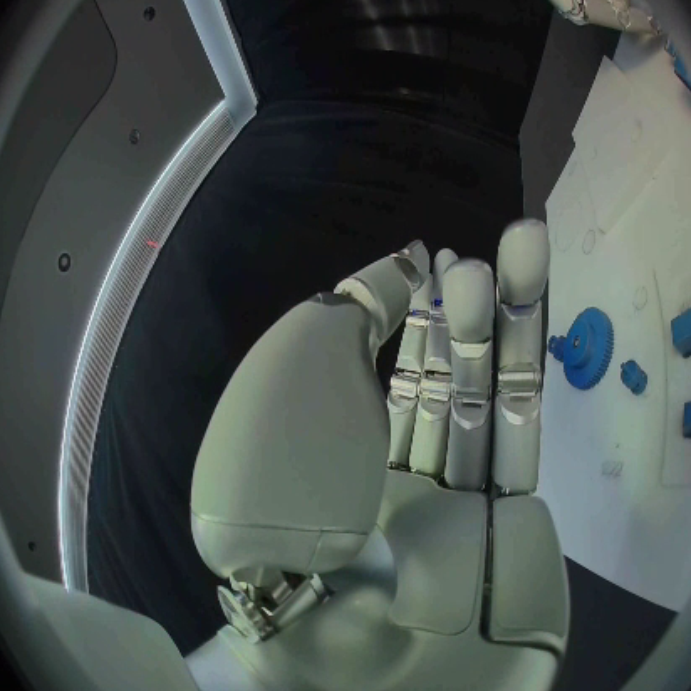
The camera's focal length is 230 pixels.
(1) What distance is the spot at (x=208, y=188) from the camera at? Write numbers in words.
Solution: One hundred thirty centimetres
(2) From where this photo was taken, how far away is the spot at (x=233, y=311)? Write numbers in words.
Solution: Eighty-seven centimetres
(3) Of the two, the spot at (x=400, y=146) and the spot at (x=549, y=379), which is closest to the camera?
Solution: The spot at (x=549, y=379)
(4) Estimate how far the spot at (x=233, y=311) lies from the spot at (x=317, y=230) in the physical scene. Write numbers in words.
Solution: Forty-two centimetres
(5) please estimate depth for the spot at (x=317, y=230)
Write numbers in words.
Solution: Eighty-five centimetres
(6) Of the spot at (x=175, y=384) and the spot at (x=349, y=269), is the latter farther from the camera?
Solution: No
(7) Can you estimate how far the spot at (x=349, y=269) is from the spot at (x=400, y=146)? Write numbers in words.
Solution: Fifty-seven centimetres
